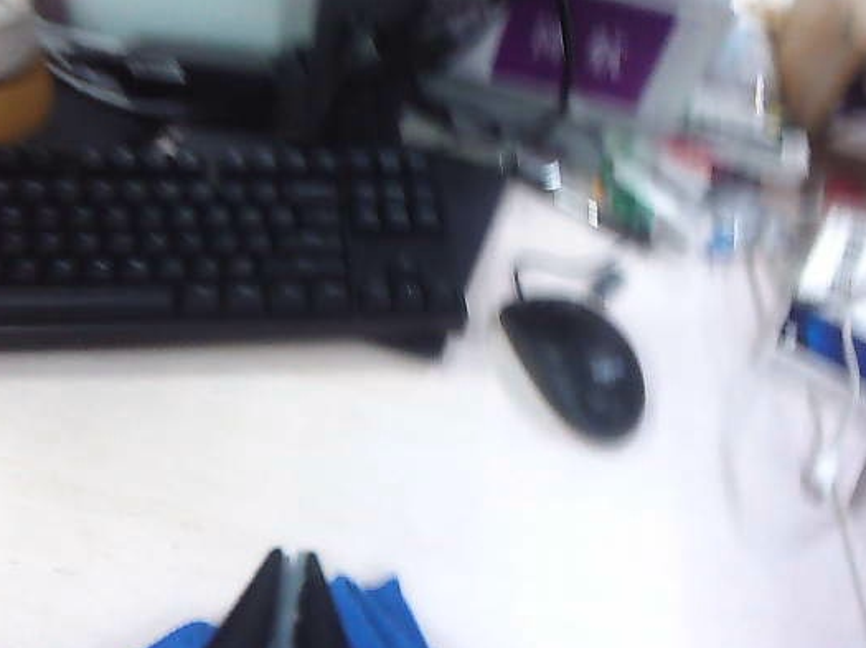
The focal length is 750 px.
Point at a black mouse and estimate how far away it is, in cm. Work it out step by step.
Pixel: (574, 365)
Opposite edges: (538, 300), (628, 431)
Apparent size = √((628 − 538)² + (431 − 300)²) = 159 px
Real size ≈ 9.1 cm
Distance from the camera = focal length × real size / apparent size = 750 × 9.1 / 159 = 42.9 cm
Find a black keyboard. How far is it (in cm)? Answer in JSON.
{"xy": [137, 249], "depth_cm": 43.0}
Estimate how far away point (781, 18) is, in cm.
68.8
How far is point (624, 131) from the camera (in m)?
0.56
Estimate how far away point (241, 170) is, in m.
0.48
